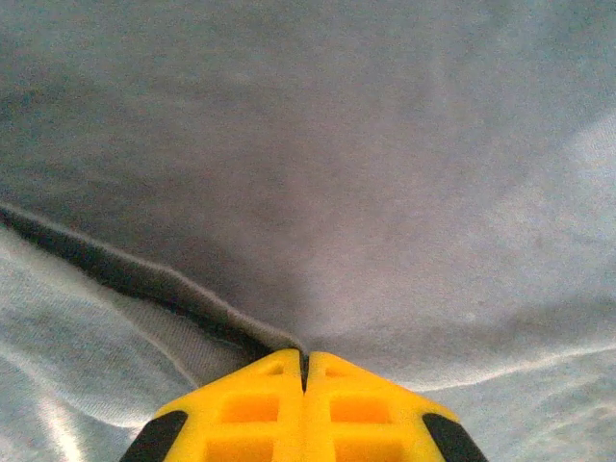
Question: the depth at pixel (473, 35)? No need to be exact. Spell it out.
Answer: twelve centimetres

Question: the depth at pixel (47, 131)? No need to be exact. Spell it out.
Answer: nine centimetres

Question: the depth at pixel (568, 291)? No need to be exact. Spell it out.
Answer: seventeen centimetres

Question: the depth at pixel (598, 200)? No need to be exact. Spell it out.
Answer: fifteen centimetres

